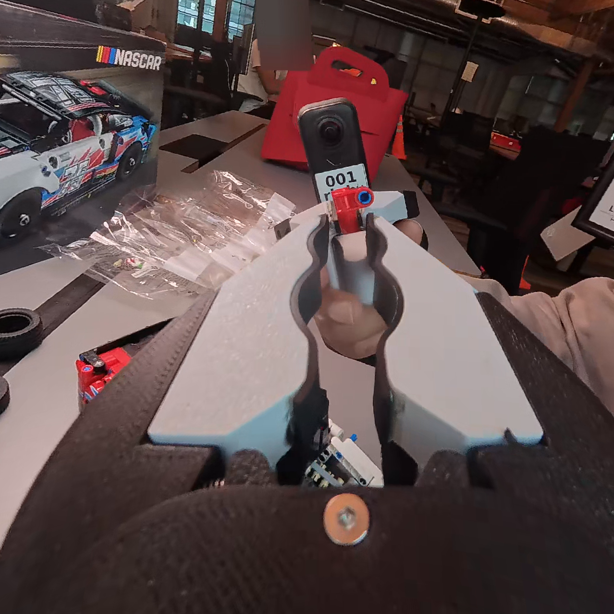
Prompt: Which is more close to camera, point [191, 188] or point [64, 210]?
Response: Point [64, 210]

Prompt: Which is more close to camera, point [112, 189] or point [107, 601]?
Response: Point [107, 601]

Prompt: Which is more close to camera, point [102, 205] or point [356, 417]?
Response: Point [356, 417]

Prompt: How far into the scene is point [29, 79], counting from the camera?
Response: Roughly 37.3 centimetres

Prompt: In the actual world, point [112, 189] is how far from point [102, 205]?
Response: Roughly 2.5 centimetres

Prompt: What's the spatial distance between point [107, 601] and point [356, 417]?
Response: Roughly 35.2 centimetres

